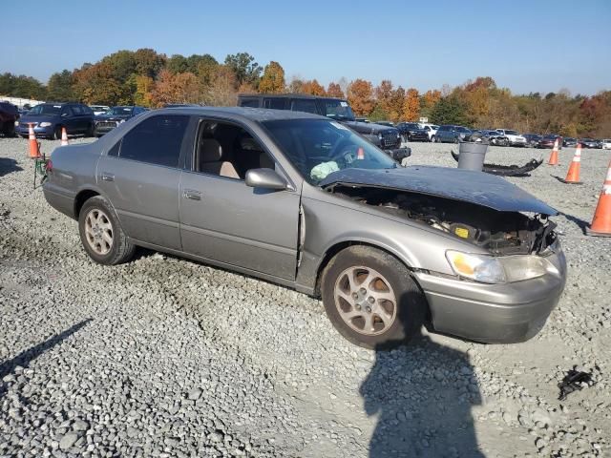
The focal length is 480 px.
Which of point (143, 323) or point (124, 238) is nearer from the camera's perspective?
point (143, 323)

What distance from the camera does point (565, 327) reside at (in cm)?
379

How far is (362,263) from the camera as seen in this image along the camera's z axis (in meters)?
3.29

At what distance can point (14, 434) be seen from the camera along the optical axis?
2.39 metres

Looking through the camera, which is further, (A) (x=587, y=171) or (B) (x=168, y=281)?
(A) (x=587, y=171)

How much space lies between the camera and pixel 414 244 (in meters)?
3.12

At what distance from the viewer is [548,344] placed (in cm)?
354

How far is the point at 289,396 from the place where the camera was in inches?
111

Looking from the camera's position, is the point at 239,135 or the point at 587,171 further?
the point at 587,171

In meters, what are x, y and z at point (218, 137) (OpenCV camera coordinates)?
(-0.80, -0.84, 4.36)

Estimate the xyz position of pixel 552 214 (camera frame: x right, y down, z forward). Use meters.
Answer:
(1.72, -0.10, 3.32)

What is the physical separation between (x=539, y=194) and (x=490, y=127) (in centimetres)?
6123

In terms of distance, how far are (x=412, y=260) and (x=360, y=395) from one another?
0.91m

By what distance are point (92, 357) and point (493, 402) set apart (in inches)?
101

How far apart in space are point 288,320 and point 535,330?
1.77 meters

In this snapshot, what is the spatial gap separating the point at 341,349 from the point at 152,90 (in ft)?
232

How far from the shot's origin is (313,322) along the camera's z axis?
3766mm

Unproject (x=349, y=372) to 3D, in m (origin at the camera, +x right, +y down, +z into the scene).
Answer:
(0.29, 0.94, 3.10)

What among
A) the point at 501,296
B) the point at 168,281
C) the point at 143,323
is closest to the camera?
the point at 501,296

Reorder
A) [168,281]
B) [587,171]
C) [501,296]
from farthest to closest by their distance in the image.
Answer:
[587,171], [168,281], [501,296]

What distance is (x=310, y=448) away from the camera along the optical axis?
2395 mm

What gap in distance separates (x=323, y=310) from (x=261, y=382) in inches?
44.4

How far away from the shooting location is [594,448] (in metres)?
2.45
